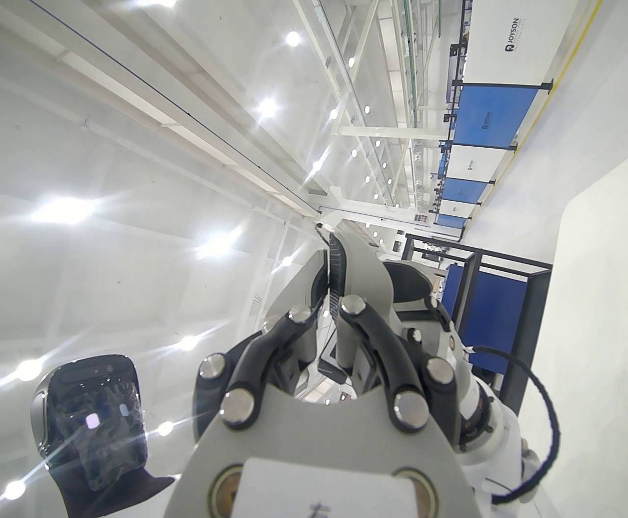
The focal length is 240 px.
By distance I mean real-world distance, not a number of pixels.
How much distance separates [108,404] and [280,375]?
1.624ft

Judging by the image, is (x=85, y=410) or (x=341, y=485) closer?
(x=341, y=485)

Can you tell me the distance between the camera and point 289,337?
0.082 metres

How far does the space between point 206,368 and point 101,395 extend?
492mm

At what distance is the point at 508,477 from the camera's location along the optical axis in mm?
179

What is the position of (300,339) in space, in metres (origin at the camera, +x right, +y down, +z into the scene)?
(-0.005, 0.032, 0.086)

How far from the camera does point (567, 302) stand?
46.6 cm

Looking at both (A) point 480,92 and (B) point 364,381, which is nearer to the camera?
(B) point 364,381

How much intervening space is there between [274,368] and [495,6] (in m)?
3.595

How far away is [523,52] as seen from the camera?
7.759 ft

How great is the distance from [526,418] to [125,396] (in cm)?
79.9

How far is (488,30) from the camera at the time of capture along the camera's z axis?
89.06 inches

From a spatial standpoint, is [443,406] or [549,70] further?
[549,70]

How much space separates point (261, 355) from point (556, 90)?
14.065 feet

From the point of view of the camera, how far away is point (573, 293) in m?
0.453

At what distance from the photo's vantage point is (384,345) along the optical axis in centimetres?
7.5

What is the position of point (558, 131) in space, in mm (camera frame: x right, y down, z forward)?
(2641, -1301, 2330)

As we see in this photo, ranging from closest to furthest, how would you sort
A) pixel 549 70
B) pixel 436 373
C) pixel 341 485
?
pixel 341 485
pixel 436 373
pixel 549 70

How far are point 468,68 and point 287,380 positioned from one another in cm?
405.1

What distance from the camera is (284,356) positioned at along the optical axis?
8.1 centimetres

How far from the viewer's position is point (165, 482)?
34.7cm

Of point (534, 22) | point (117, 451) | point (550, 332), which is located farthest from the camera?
point (534, 22)

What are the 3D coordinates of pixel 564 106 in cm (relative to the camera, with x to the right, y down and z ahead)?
(268.5, -155.5, 226.7)
